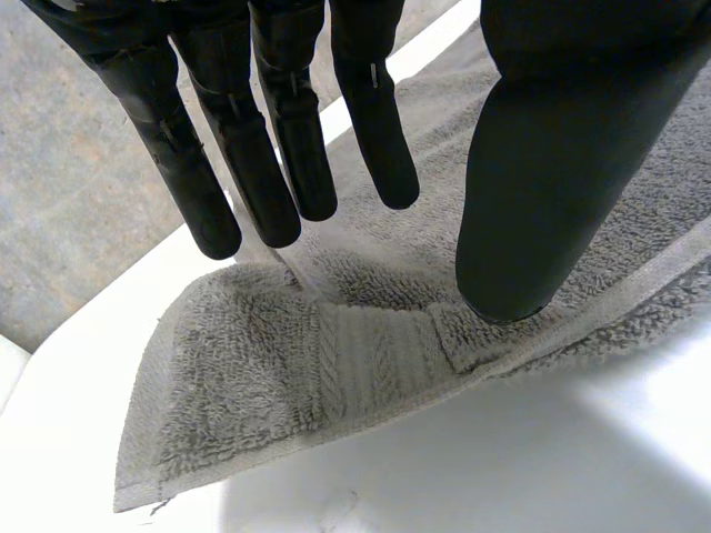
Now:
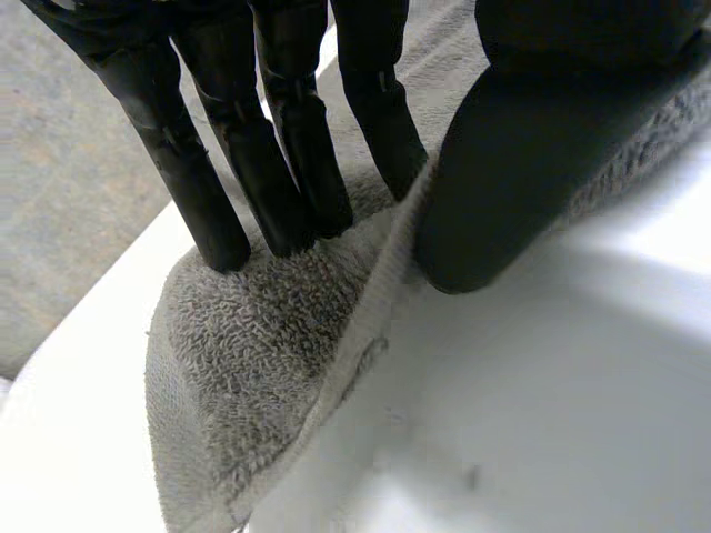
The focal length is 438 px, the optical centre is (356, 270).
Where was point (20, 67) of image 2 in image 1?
[88, 73]
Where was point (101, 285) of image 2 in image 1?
[125, 279]
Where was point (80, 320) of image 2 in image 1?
[101, 309]
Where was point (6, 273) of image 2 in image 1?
[42, 255]
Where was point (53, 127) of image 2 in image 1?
[107, 129]
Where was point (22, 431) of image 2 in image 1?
[35, 407]
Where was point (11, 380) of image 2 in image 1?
[30, 353]
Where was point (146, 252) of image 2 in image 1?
[170, 256]
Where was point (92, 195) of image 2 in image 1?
[131, 195]
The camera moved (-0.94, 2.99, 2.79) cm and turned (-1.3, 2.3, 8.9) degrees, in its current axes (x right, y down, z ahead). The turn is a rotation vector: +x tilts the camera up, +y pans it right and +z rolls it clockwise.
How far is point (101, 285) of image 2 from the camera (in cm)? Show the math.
Same point in image 1: (125, 279)
Lens distortion: small
Corrected for the turn = (125, 279) rotated by (1.3, -2.3, -8.9) degrees = (106, 307)
Disparity in y = 307 − 285 = 22 px
Pixels from centre = 307 − 270 = 37 px
Depth = (focal length × move down − pixels from centre × move ahead) ÷ disparity = (438 × 2.99 − 37 × 2.79) ÷ 22 = (1309.62 − 103.23) ÷ 22 = 1206.39 ÷ 22 = 54.8 cm
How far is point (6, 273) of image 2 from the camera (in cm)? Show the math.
Same point in image 1: (42, 255)
Lens distortion: small
Corrected for the turn = (42, 255) rotated by (1.3, -2.3, -8.9) degrees = (15, 296)
Disparity in y = 296 − 273 = 23 px
Pixels from centre = 296 − 270 = 26 px
Depth = (focal length × move down − pixels from centre × move ahead) ÷ disparity = (438 × 2.99 − 26 × 2.79) ÷ 23 = (1309.62 − 72.54) ÷ 23 = 1237.08 ÷ 23 = 53.8 cm
